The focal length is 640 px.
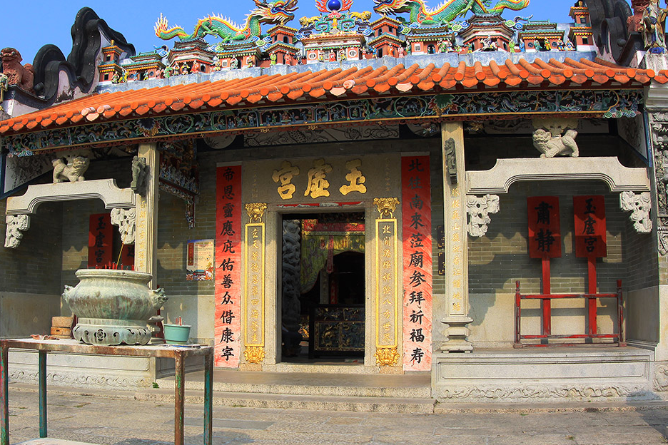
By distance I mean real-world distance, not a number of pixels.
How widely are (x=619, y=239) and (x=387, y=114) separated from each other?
11.6 ft

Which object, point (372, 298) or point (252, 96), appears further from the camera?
point (372, 298)

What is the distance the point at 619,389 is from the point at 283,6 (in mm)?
6918

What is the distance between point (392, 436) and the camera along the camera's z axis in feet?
16.9

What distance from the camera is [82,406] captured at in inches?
255

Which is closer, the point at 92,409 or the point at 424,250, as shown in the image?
the point at 92,409

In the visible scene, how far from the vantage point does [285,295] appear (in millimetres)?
12045

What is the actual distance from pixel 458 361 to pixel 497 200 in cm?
176

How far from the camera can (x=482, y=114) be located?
22.9 feet

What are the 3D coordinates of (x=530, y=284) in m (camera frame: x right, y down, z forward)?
(2.55, 0.80, 8.34)

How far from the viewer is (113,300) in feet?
12.7

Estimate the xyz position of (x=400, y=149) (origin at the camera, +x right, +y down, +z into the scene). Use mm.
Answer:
(883, -978, 8604)

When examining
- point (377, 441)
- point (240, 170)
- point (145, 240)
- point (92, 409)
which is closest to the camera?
point (377, 441)

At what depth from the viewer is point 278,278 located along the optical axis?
8802 mm

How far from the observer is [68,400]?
22.5 feet

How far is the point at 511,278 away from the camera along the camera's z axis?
8.35 meters

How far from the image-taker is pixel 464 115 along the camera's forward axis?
702 cm

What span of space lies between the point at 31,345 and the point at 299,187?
5.20 metres

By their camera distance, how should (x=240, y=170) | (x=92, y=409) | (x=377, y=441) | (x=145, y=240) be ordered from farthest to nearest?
(x=240, y=170) > (x=145, y=240) > (x=92, y=409) > (x=377, y=441)

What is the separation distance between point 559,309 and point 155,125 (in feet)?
18.2

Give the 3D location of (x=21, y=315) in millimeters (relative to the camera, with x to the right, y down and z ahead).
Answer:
(-4328, 1288, 8942)

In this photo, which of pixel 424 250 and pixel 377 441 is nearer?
pixel 377 441

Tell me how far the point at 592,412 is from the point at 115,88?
27.5ft
